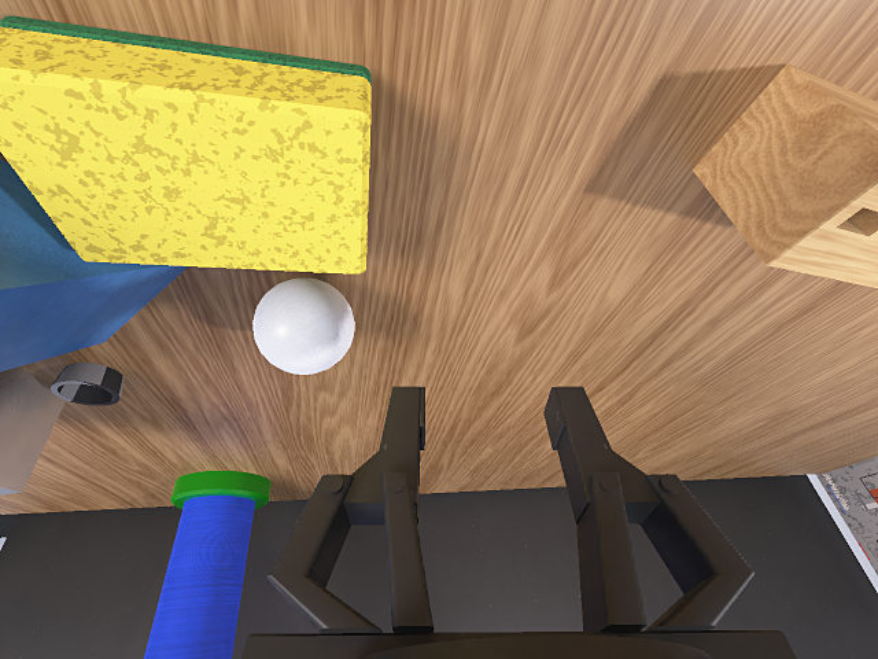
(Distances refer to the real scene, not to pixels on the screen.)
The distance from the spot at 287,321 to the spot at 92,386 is 17 cm.
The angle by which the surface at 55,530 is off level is 90 degrees.
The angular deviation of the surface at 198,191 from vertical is 90 degrees.
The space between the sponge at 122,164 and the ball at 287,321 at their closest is 2 cm.
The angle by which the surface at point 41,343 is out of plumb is 45 degrees.
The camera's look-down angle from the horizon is 35 degrees.
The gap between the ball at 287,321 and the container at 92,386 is 11 cm.
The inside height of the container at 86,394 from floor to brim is 1 cm.
